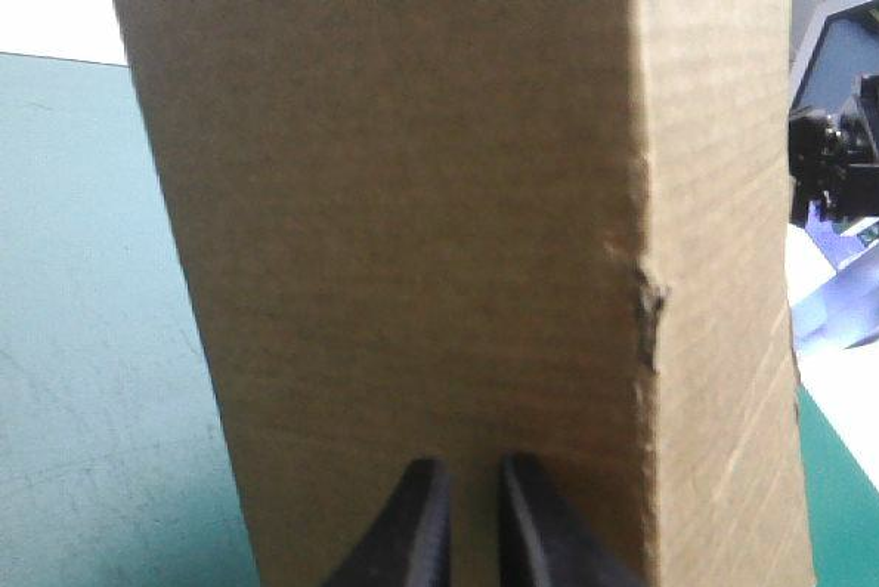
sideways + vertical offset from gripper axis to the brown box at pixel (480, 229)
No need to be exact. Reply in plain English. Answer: Aligning the claw with the brown box at pixel (480, 229) in the gripper's frame takes 1 mm to the right and 45 mm up.
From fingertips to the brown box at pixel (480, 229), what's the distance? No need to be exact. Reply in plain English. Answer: The straight-line distance between the gripper tips and the brown box is 46 mm.
